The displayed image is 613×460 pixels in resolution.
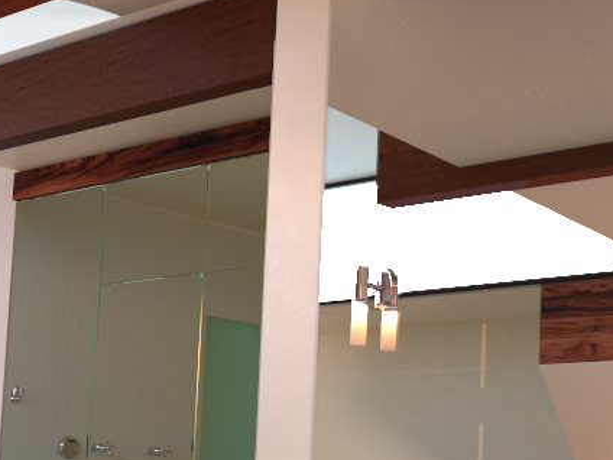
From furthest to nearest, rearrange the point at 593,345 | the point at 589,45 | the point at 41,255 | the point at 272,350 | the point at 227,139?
the point at 41,255 > the point at 227,139 > the point at 272,350 > the point at 589,45 > the point at 593,345

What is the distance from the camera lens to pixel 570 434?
295 cm

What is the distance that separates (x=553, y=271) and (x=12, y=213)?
3.99 metres

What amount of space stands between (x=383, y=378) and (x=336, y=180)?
1.98ft

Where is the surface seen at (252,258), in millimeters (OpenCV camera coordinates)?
(-220, 119, 5342)

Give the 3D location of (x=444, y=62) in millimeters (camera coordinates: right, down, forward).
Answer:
(369, -441, 3478)

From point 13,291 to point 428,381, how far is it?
11.8 feet

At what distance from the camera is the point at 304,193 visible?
12.3 ft

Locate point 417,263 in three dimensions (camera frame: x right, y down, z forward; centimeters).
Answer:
(29, 9, 338)

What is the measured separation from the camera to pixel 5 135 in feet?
15.9

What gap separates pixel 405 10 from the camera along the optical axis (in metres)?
3.62

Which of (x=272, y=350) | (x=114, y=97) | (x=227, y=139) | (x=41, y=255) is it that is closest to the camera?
(x=272, y=350)

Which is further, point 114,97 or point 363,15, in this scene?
point 114,97

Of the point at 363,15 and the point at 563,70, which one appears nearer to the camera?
the point at 563,70

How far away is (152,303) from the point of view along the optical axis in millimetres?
5702

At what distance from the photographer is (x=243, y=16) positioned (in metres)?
4.11

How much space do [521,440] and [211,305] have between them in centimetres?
258

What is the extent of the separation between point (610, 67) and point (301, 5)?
44.5 inches

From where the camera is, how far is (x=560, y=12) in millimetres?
3261

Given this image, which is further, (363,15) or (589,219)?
(363,15)

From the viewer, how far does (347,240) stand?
3564 millimetres

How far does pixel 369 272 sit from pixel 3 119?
1944 mm

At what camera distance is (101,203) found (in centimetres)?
609
